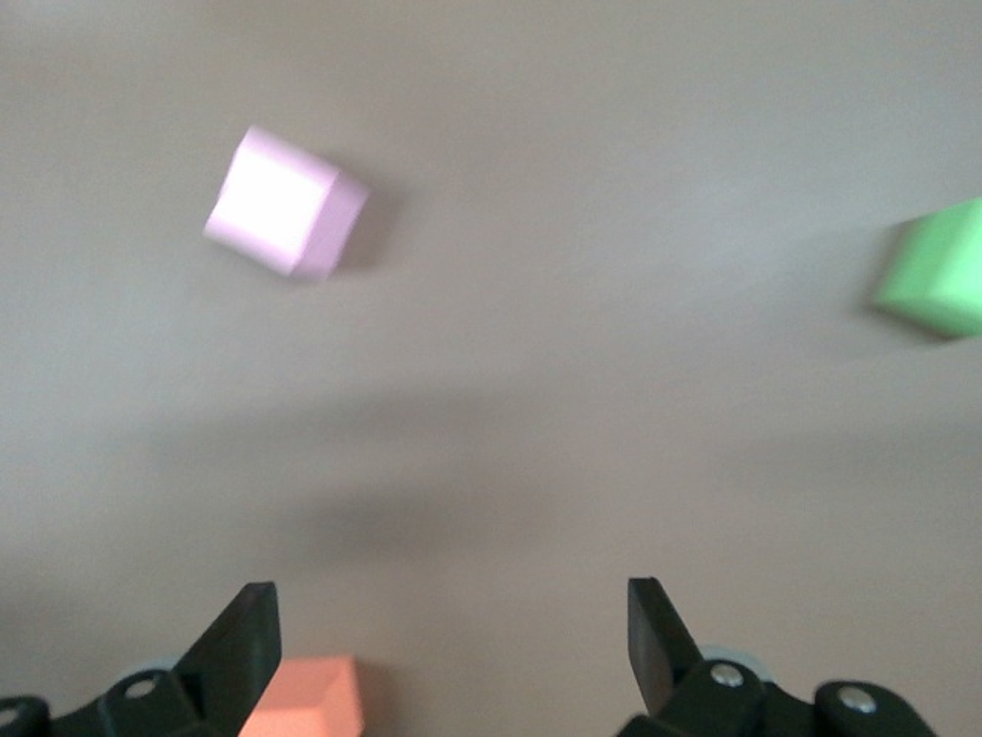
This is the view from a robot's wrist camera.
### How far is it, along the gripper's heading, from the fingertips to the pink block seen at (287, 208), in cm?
20.7 cm

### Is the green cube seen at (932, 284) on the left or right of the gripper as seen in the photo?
right

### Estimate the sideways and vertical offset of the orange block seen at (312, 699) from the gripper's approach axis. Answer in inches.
4.4 in left, 7.6 in down

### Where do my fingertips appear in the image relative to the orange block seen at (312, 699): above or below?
above

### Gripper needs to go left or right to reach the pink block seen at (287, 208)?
left

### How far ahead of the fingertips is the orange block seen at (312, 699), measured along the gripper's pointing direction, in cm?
22.2 cm

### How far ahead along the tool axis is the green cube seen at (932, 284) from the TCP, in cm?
17.8 cm

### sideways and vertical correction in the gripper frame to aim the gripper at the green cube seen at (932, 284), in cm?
26.0 cm right, 8.8 cm up

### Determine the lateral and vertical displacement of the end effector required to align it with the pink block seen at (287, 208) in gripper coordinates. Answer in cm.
11.1 cm left, 13.4 cm up

